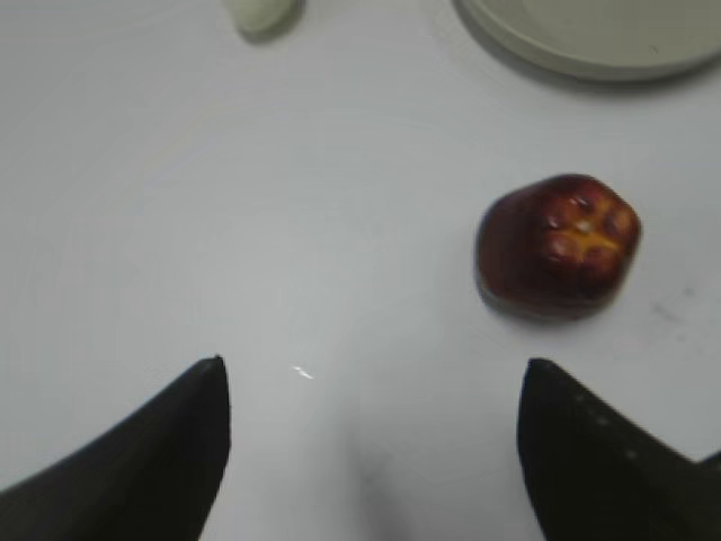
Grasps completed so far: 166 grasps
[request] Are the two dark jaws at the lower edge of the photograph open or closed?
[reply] The jaws are open, with a wide gap between them.
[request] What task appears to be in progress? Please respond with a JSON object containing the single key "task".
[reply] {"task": "picking up the dark red fruit-like object"}
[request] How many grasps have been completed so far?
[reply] 166 grasps
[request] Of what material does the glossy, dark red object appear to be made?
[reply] It appears to be made of smooth, shiny plastic.
[request] the apple at <558, 244> vs the spot at <112, 195>, which is further away
Reply in plain English.
[reply] Of the apple at <558, 244> and the spot at <112, 195>, the one sitting further away is the spot at <112, 195>.
